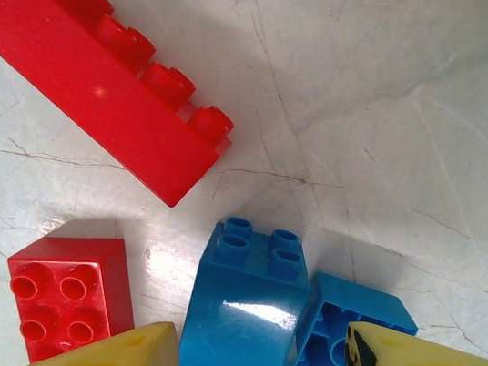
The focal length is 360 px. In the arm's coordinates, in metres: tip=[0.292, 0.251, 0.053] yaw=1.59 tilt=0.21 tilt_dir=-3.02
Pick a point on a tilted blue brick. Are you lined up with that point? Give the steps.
Tilted blue brick: pixel (241, 319)
Spot straight below the gripper: (261, 326)
Offset right in the picture ≈ -0.005 m
Offset up in the picture ≈ 0.002 m
Picture right, in the arm's axes = (cos(yaw), sin(yaw)) = (cos(1.59), sin(1.59)) = (-0.019, 1.000)
Picture up, in the arm's axes = (-sin(yaw), cos(yaw)) = (-1.000, -0.019)
Move = offset right · picture right + offset up · picture up = -0.005 · (-0.019, 1.000) + 0.002 · (-1.000, -0.019) = (-0.002, -0.005) m
Goal = tip + move = (0.292, 0.251) + (-0.002, -0.005) = (0.290, 0.246) m
Length of the move = √((-0.002)² + (-0.005)²) = 0.005 m
Lined up (within 0.02 m)? 0.005 < 0.02, so yes
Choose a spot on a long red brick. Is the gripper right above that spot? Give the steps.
Long red brick: pixel (104, 87)
Spot straight below the gripper: (261, 326)
Offset right in the picture ≈ -0.037 m
Offset up in the picture ≈ 0.064 m
Picture right, in the arm's axes = (cos(yaw), sin(yaw)) = (cos(1.59), sin(1.59)) = (-0.019, 1.000)
Picture up, in the arm's axes = (-sin(yaw), cos(yaw)) = (-1.000, -0.019)
Move = offset right · picture right + offset up · picture up = -0.037 · (-0.019, 1.000) + 0.064 · (-1.000, -0.019) = (-0.063, -0.038) m
Goal = tip + move = (0.292, 0.251) + (-0.063, -0.038) = (0.229, 0.213) m
Length of the move = √((-0.063)² + (-0.038)²) = 0.074 m
Lined up (within 0.02 m)? 0.074 ≥ 0.02, so no
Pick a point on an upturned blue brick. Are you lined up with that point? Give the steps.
Upturned blue brick: pixel (337, 350)
Spot straight below the gripper: (261, 326)
Offset right in the picture ≈ 0.024 m
Offset up in the picture ≈ -0.015 m
Picture right, in the arm's axes = (cos(yaw), sin(yaw)) = (cos(1.59), sin(1.59)) = (-0.019, 1.000)
Picture up, in the arm's axes = (-sin(yaw), cos(yaw)) = (-1.000, -0.019)
Move = offset right · picture right + offset up · picture up = 0.024 · (-0.019, 1.000) + (-0.015) · (-1.000, -0.019) = (0.015, 0.024) m
Goal = tip + move = (0.292, 0.251) + (0.015, 0.024) = (0.307, 0.275) m
Length of the move = √(0.015² + 0.024²) = 0.028 m
Lined up (within 0.02 m)? 0.028 ≥ 0.02, so no
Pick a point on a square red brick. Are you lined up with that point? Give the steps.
Square red brick: pixel (59, 295)
Spot straight below the gripper: (261, 326)
Offset right in the picture ≈ -0.066 m
Offset up in the picture ≈ 0.001 m
Picture right, in the arm's axes = (cos(yaw), sin(yaw)) = (cos(1.59), sin(1.59)) = (-0.019, 1.000)
Picture up, in the arm's axes = (-sin(yaw), cos(yaw)) = (-1.000, -0.019)
Move = offset right · picture right + offset up · picture up = -0.066 · (-0.019, 1.000) + 0.001 · (-1.000, -0.019) = (0.000, -0.066) m
Goal = tip + move = (0.292, 0.251) + (0.000, -0.066) = (0.292, 0.185) m
Length of the move = √(0.000² + (-0.066)²) = 0.066 m
Lined up (within 0.02 m)? 0.066 ≥ 0.02, so no
